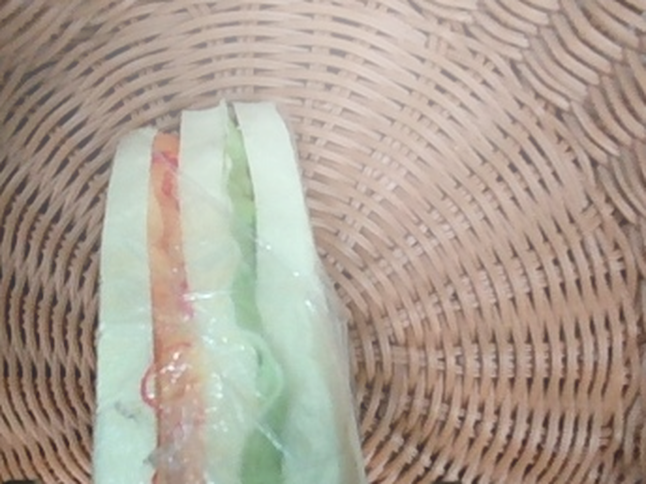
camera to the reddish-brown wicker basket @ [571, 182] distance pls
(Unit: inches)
approx. 8.2 inches
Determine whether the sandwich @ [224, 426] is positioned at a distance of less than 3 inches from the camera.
no
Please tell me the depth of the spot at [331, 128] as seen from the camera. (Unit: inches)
approx. 8.3 inches
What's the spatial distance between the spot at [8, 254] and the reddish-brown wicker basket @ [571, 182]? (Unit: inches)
approx. 6.6 inches
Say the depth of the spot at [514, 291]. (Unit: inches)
approx. 8.3 inches
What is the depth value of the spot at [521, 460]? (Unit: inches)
approx. 8.5 inches
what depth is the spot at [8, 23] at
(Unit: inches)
approx. 7.9 inches
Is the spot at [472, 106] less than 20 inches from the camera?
yes
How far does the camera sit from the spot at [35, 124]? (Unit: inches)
approx. 8.5 inches
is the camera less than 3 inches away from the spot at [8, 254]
no
